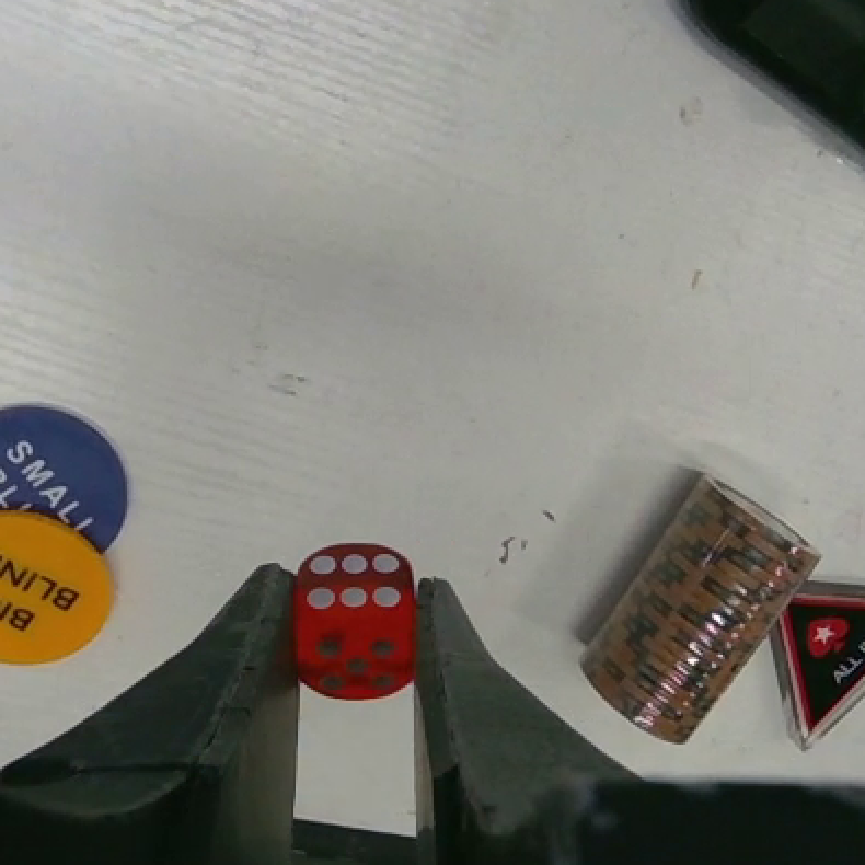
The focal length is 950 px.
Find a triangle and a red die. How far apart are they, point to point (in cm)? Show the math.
Triangle: at (852, 627), depth ≈ 31.1 cm
Red die: at (355, 596), depth ≈ 12.7 cm
Gap in the image plane ≈ 16.0 cm
Depth gap = 31.1 − 12.7 = 18.4 cm
Distance = √(gap in the image plane² + depth gap²) = √(16.0² + 18.4²) = 24.4 cm
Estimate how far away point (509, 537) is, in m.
0.283
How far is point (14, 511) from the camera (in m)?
0.245
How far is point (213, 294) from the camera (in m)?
0.241
